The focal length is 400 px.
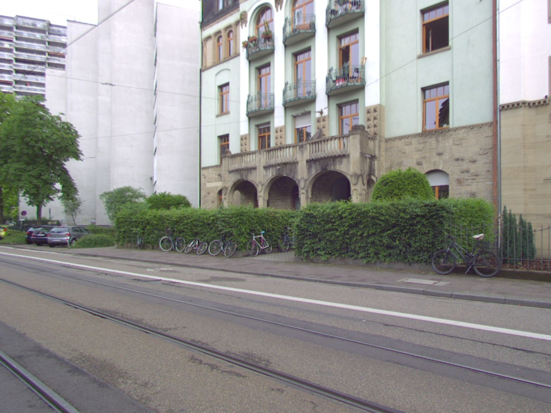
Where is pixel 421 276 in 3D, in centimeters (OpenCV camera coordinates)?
(377, 174, 993)

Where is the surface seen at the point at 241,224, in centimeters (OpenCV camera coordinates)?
(-137, 74, 1666)

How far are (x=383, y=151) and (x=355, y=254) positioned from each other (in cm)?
763

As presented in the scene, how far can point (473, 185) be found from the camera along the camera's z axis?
15694mm

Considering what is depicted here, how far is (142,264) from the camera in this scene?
49.7 feet

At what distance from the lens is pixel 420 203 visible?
11.1 meters

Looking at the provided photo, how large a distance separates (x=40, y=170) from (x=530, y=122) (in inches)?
1376

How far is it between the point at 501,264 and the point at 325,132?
39.8ft

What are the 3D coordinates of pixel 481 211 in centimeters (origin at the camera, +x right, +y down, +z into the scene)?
(672, 16, 1253)

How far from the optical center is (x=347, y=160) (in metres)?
17.7

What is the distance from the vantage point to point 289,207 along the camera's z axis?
72.9 ft

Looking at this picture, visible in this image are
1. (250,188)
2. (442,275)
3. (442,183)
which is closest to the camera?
(442,275)

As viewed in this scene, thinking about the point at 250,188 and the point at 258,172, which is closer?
the point at 258,172

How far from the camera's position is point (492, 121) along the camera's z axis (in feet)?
50.0

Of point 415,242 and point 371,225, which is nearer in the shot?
point 415,242

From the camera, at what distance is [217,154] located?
91.8 feet

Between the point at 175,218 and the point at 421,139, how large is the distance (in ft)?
40.1

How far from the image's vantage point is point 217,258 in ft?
53.0

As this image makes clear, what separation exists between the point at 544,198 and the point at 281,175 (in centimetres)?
1175

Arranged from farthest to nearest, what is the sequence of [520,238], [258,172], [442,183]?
[258,172], [442,183], [520,238]

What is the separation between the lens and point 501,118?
14848mm

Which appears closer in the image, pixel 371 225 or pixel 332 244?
pixel 371 225

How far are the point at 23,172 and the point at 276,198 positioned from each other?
25.8 meters
